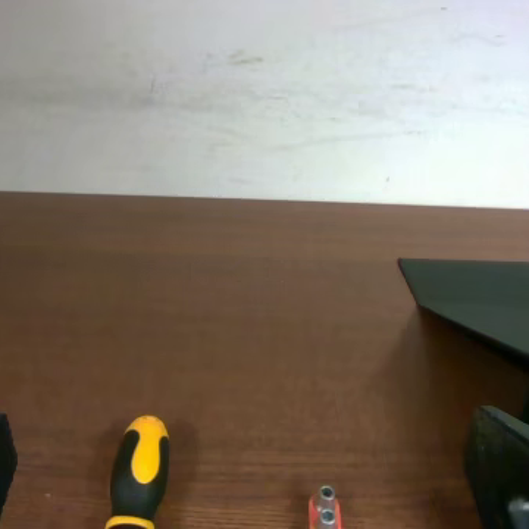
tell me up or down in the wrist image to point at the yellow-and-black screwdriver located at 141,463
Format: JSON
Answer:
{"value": "down"}
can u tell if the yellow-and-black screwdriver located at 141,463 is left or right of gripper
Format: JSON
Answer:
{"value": "left"}
